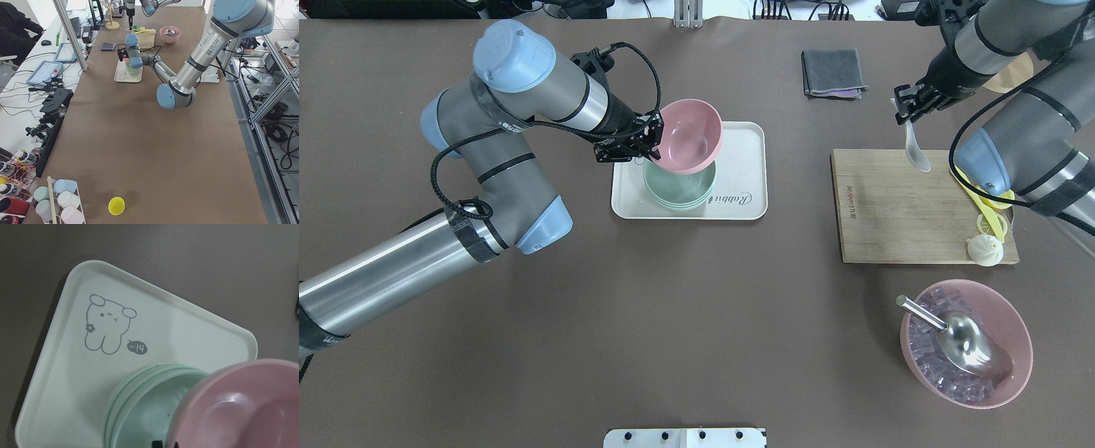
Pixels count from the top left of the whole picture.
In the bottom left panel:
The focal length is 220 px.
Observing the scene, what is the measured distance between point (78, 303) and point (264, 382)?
201mm

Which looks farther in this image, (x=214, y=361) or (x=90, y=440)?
(x=214, y=361)

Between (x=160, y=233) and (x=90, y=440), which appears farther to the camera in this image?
(x=160, y=233)

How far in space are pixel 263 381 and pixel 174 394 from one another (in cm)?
9.8

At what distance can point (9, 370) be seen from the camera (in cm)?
21.5

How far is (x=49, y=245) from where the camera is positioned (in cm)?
22.8

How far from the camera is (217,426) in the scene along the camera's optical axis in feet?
0.663

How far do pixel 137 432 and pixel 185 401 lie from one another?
0.311ft

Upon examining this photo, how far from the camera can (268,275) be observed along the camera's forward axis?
0.384m

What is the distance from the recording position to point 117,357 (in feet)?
0.863

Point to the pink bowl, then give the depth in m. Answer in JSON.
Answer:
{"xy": [243, 411], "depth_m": 0.204}

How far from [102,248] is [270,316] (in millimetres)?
311

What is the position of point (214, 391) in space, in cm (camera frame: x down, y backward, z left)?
(4.8, -19.2, -5.7)

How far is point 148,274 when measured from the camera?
11.02 inches

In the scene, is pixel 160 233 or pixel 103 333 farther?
pixel 160 233

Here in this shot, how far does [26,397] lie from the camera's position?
220 millimetres

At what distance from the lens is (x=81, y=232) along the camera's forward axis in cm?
24.2

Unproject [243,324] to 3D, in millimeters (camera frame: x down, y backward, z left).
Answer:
(-21, -360, -155)
